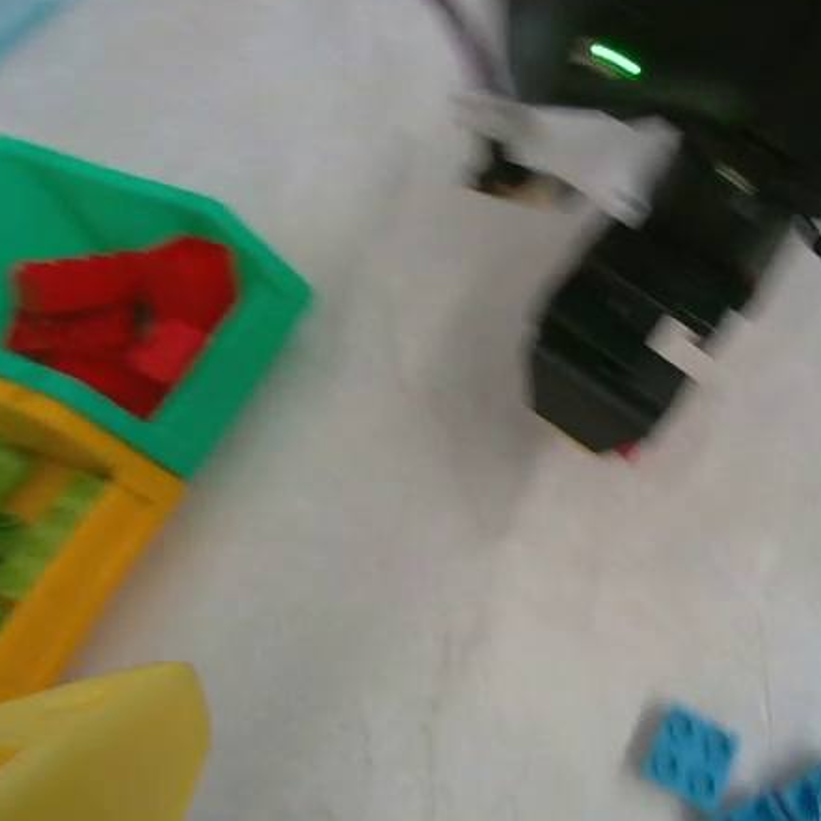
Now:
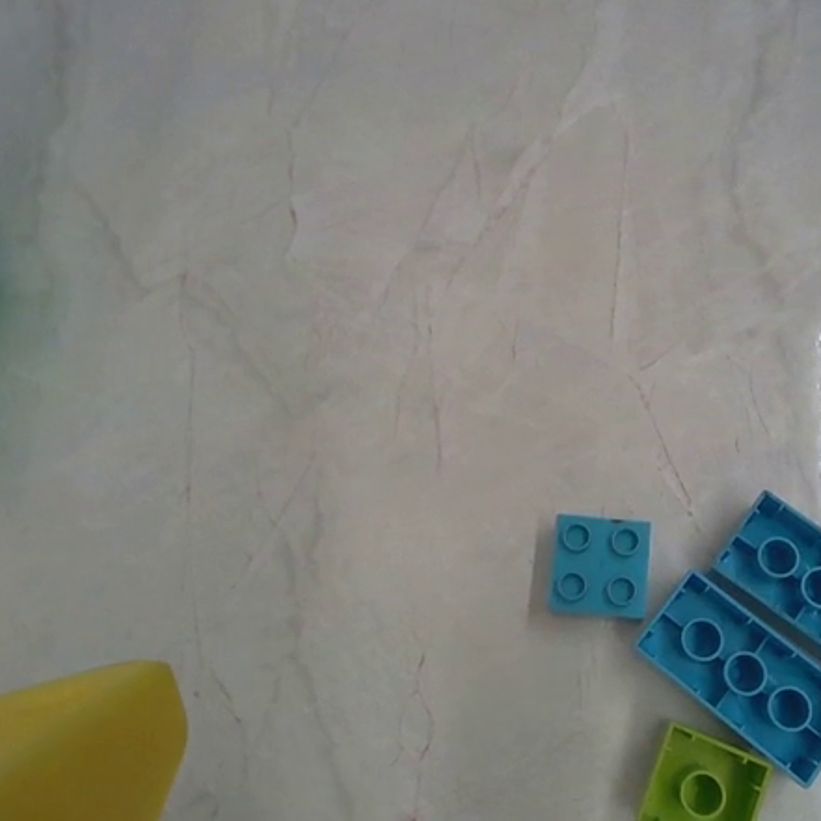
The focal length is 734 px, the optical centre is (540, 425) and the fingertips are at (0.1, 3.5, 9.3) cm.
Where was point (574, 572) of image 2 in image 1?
[671, 753]
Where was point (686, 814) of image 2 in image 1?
out of view
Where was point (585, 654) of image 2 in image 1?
out of view
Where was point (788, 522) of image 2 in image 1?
out of view
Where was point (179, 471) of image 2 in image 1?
[386, 545]
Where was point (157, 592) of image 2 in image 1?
[340, 634]
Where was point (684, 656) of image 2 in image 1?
out of view
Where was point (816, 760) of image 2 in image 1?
out of view
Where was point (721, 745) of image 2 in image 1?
out of view
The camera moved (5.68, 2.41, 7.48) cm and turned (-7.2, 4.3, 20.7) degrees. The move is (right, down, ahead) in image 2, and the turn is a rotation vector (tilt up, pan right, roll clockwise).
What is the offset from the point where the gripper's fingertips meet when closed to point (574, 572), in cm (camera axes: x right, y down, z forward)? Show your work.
In image 1: (671, 753)
Lens distortion: small
Corrected for the turn = (671, 753) rotated by (7.2, -4.3, -20.7) degrees = (697, 593)
Parallax in x = 697 - 574 = 123 px
Pixels from centre = 697 - 540 = 157 px
Depth = (focal length * move right - pixels from centre * move ahead) / parallax = (734 * 5.68 - 157 * 7.48) / 123 = (4169.12 - 1174.36) / 123 = 2994.76 / 123 = 24.3 cm
Right of the camera = (x - centre x) * depth / focal length = (574 - 540) * 24.3 / 734 = 1.1 cm
Down from the camera = (y - centre y) * depth / focal length = (572 - 425) * 24.3 / 734 = 4.9 cm
From the fingertips = (right, down, depth) - fingertips = (1.1, 4.9, 24.3) - (0.1, 3.5, 9.3) = (1.0, 1.4, 15.0) cm
Would closing now pinch that exact spot? no
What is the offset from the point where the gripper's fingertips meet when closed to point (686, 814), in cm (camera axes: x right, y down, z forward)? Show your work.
In image 1: out of view, so can't triangulate
Depth ≈ 21.3 cm
Right of the camera = (x - centre x) * depth / focal length = (686 - 540) * 21.3 / 734 = 4.2 cm
Down from the camera = (y - centre y) * depth / focal length = (814 - 425) * 21.3 / 734 = 11.3 cm
From the fingertips = (right, down, depth) - fingertips = (4.2, 11.3, 21.3) - (0.1, 3.5, 9.3) = (4.1, 7.8, 12.0) cm
Would closing now pinch that exact spot? no
